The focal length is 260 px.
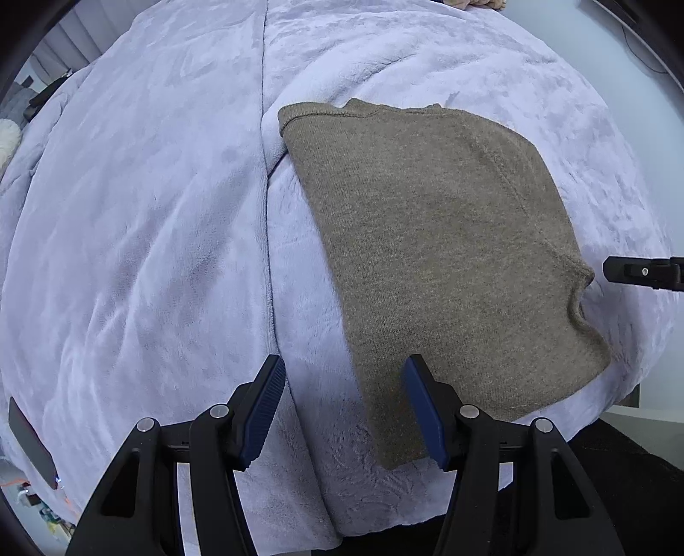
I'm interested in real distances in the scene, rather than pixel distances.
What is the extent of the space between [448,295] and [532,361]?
0.079m

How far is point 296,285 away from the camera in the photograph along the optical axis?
19.5 centimetres

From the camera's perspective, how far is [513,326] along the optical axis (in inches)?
5.87

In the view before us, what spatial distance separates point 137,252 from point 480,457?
0.278m

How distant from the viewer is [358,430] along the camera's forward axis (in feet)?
0.560

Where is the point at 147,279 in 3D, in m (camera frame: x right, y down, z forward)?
(-0.171, -0.010, 0.186)

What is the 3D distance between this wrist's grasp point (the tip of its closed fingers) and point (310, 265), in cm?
8.9

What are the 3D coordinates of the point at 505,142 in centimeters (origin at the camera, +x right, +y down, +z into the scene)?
(14.9, -13.7, 17.9)

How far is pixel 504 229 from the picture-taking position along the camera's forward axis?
168 mm

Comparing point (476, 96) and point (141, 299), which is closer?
point (141, 299)

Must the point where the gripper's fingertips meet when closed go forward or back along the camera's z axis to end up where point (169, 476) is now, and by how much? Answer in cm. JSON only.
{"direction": "back", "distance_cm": 7.7}

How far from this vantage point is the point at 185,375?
6.77 inches

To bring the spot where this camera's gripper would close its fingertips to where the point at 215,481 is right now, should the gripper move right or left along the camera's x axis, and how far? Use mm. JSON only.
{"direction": "left", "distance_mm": 32}

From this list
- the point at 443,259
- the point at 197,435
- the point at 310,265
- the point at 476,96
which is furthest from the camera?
the point at 476,96

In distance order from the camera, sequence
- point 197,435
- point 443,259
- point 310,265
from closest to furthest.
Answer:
point 197,435
point 443,259
point 310,265

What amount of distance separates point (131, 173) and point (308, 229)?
230 mm

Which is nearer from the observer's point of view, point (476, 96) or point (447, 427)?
point (447, 427)

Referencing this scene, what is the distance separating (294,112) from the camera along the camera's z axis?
0.686ft

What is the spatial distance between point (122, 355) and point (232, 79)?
35.6 cm

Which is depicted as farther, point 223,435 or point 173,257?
point 173,257

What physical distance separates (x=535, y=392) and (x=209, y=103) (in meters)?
0.438

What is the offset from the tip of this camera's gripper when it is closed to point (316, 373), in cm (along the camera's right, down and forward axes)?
(-1.8, 2.4, 5.1)

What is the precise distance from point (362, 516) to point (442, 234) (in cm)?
22.3

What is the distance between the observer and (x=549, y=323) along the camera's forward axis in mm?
149

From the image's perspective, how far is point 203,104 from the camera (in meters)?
0.237

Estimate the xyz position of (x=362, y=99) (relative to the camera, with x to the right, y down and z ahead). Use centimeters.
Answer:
(2.2, -21.8, 24.2)

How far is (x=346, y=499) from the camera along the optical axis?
158 millimetres
